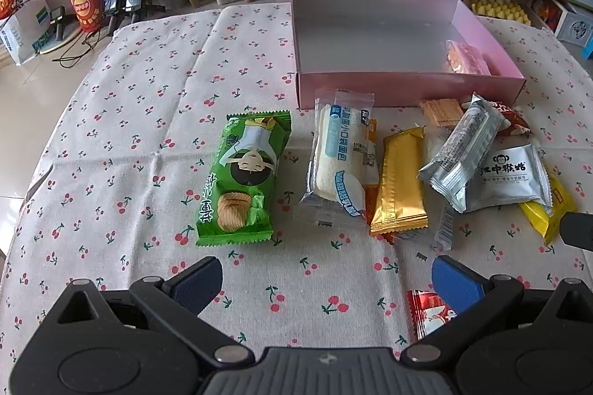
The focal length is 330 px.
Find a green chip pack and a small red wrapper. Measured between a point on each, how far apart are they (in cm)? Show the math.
Green chip pack: pixel (238, 190), depth: about 22.0 cm
Small red wrapper: pixel (430, 313), depth: about 20.2 cm
Difference in the image plane: about 15.6 cm
Depth difference = 22.0 - 20.2 = 1.8 cm
Total distance = sqrt(difference in the image plane^2 + depth difference^2) = sqrt(15.6^2 + 1.8^2) = 15.7 cm
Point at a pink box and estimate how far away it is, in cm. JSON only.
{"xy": [379, 42], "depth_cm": 38.8}
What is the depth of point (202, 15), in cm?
43.8
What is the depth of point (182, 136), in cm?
29.5
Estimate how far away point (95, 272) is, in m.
0.22
